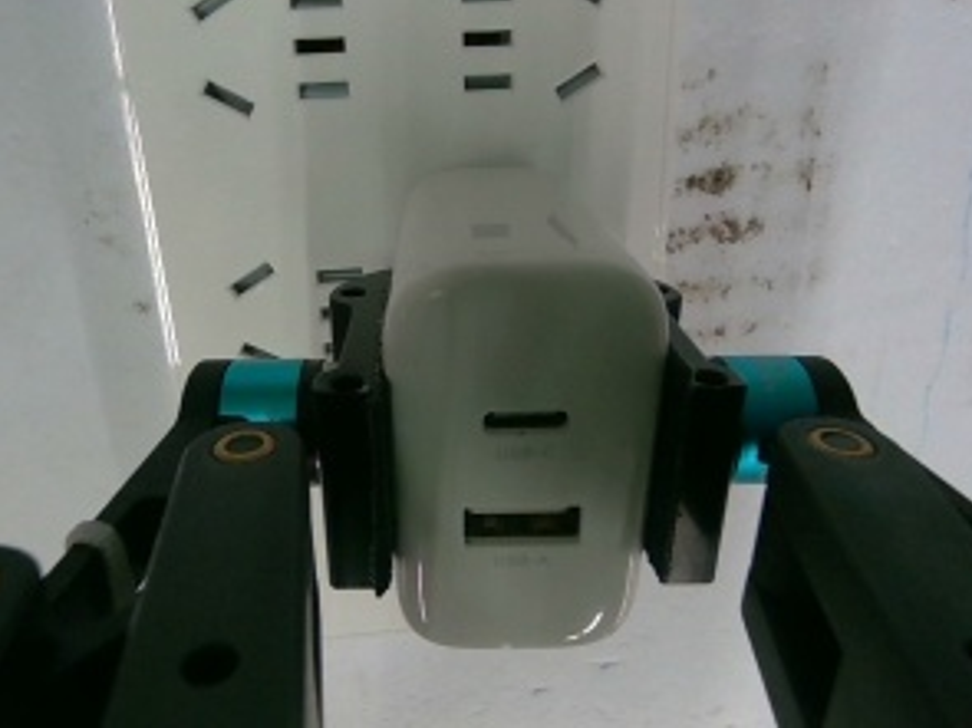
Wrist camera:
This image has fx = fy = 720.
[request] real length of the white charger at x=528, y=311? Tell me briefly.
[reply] The object referred to as the white charger at x=528, y=311 is roughly 70 millimeters long.
